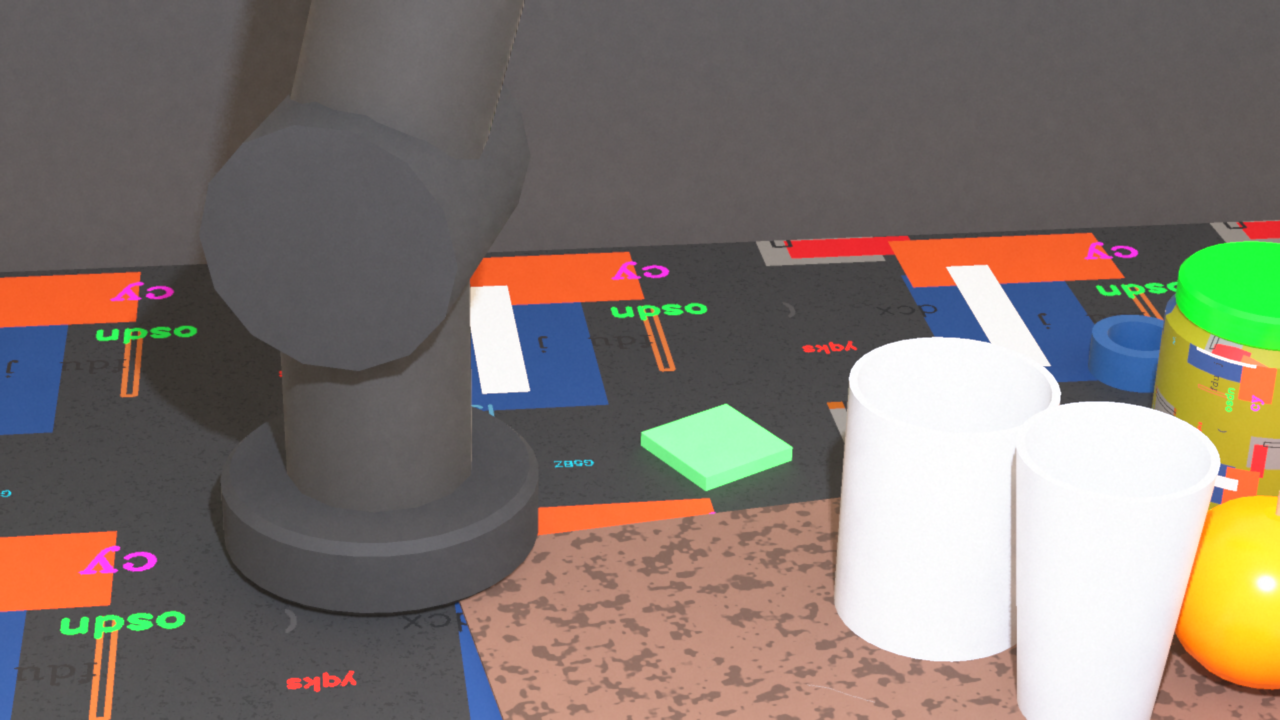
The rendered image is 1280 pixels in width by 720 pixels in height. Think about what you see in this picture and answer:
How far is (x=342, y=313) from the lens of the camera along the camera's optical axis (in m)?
0.928

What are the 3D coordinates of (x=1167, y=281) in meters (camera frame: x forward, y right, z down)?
(1.287, 0.283, -0.042)

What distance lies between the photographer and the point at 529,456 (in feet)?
3.388

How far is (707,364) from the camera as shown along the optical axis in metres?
1.190

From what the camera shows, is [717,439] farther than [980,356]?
Yes

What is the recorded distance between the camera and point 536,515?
3.367 feet

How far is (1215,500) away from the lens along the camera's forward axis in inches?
39.71

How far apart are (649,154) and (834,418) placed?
340 millimetres

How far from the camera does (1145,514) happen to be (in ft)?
2.812

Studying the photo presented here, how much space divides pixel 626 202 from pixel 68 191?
0.328 metres

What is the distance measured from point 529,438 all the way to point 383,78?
26.8 cm

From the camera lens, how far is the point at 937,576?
946mm

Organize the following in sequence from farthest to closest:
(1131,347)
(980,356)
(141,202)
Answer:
(141,202)
(1131,347)
(980,356)

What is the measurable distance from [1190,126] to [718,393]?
1.525 feet

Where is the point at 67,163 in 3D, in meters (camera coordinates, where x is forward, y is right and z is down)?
(1.386, -0.331, -0.113)

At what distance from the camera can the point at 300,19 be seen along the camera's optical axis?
1.366m

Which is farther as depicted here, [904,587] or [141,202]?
[141,202]
